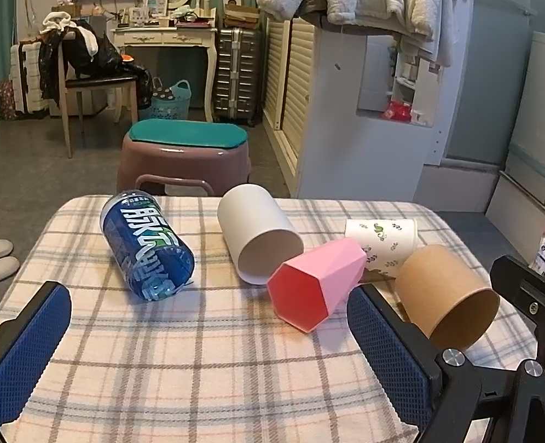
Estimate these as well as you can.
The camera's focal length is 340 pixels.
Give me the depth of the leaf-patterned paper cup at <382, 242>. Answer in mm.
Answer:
approx. 354 mm
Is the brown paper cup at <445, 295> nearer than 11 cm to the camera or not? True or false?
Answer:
false
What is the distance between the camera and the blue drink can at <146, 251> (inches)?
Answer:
approx. 10.6 in
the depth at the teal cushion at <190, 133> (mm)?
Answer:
approx. 828 mm
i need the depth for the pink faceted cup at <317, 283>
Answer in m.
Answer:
approx. 0.274 m
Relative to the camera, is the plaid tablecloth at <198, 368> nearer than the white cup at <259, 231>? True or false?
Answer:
true
